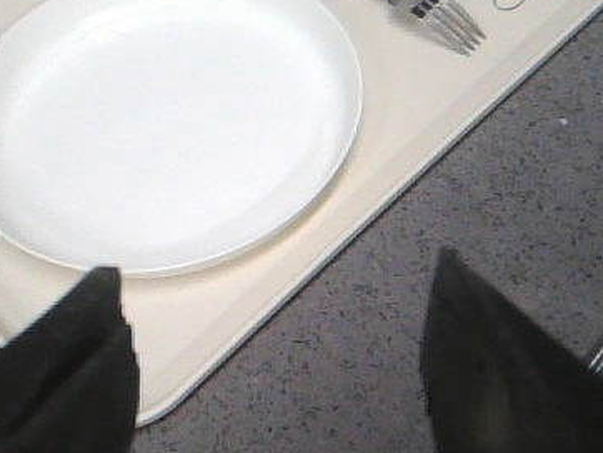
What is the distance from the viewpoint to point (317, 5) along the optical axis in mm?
387

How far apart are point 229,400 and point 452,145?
146 millimetres

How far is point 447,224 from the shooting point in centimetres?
34.1

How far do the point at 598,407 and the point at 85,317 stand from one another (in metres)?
0.056

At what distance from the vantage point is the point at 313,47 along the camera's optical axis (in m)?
0.387

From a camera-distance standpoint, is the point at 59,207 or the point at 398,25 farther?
the point at 398,25

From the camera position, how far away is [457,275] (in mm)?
110

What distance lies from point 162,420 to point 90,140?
137mm

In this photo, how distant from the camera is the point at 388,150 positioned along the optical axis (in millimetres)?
362

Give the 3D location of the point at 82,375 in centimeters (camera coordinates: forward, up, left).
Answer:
(9.2, -1.6, 2.4)

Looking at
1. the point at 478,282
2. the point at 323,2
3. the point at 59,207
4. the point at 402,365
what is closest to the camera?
the point at 478,282

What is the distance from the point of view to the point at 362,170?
14.04 inches

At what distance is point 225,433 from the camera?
302mm

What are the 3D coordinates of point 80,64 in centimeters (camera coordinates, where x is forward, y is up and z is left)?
(40.1, 8.1, 11.0)

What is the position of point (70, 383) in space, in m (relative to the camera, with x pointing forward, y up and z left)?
(0.089, -0.017, 0.025)

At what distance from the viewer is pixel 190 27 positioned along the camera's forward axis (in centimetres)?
40.8

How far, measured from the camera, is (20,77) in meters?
0.391

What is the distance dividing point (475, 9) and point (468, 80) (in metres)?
0.049

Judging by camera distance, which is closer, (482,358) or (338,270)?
(482,358)

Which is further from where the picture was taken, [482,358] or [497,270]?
[497,270]

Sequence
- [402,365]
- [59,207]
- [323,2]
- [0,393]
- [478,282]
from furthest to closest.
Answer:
[323,2] → [59,207] → [402,365] → [478,282] → [0,393]

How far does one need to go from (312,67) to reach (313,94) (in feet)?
0.052

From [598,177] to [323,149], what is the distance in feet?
0.383
